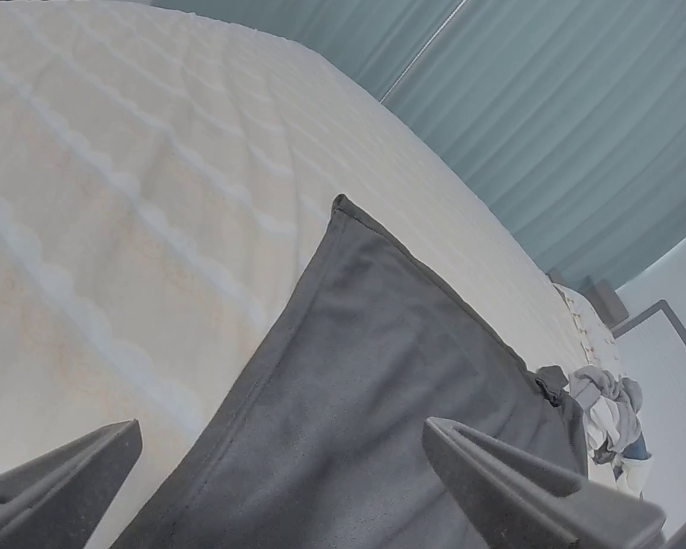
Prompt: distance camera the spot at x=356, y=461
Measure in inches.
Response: It's 6.4 inches away.

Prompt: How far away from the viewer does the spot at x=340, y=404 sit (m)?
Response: Its depth is about 0.178 meters.

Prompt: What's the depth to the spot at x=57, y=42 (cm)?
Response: It's roughly 18.7 centimeters from the lens.

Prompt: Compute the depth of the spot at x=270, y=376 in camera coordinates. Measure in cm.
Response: 16.0 centimeters from the camera.

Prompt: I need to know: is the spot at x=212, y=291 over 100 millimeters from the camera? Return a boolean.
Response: True

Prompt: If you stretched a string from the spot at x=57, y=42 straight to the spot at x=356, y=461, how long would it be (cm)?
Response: About 47.2 centimeters, straight-line.

